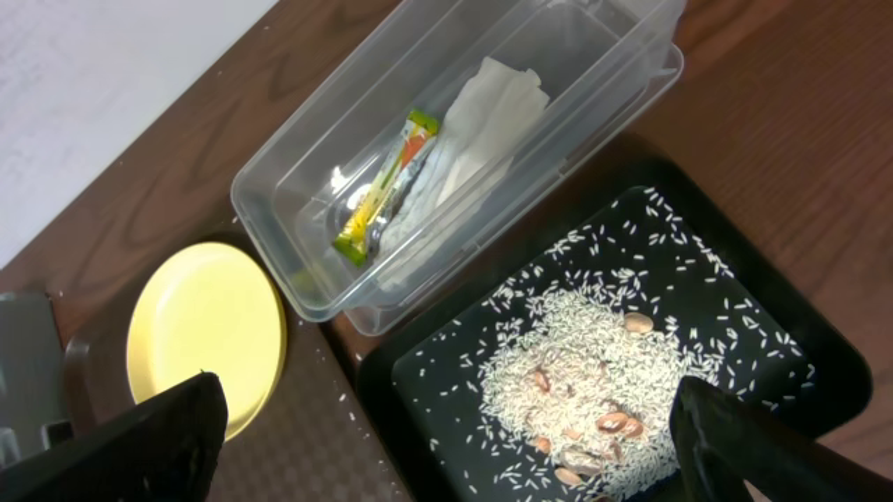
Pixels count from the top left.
Horizontal direction the pale-yellow plate at pixel (205, 322) must be moved in the image to align with the gripper: right.
Horizontally, the black tray at pixel (413, 416) falls on this side of the gripper in the photo: left
In this shot, the vertical image direction of the black tray at pixel (413, 416) with respect to the pale-yellow plate at pixel (205, 322) is down.
